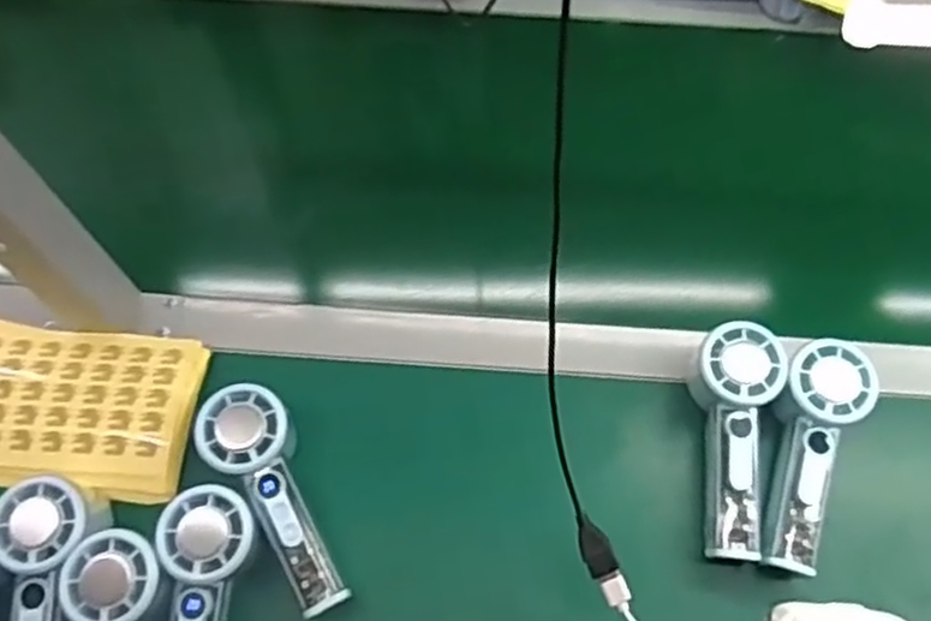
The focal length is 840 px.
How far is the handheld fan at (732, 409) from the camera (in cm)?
57.9
